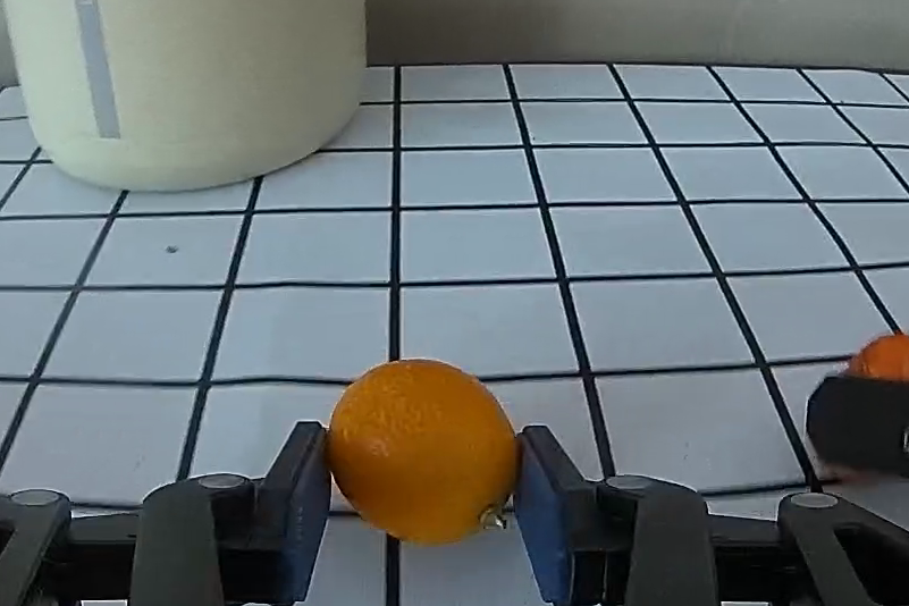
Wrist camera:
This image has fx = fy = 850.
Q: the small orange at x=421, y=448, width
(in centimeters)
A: around 3 centimeters
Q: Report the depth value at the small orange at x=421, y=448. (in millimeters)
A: around 137 millimeters
